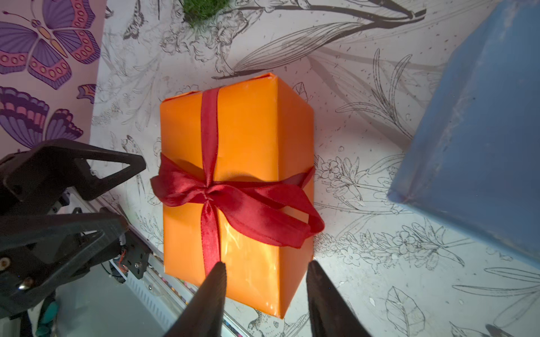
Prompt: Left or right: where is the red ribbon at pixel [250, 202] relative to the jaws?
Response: Left, as far as I can tell.

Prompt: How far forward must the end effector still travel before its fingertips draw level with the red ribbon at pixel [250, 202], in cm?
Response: Approx. 5.2 cm.

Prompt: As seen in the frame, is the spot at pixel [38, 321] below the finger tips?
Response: Yes.

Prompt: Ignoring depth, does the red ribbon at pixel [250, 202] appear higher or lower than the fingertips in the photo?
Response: The red ribbon at pixel [250, 202] is higher in the photo.

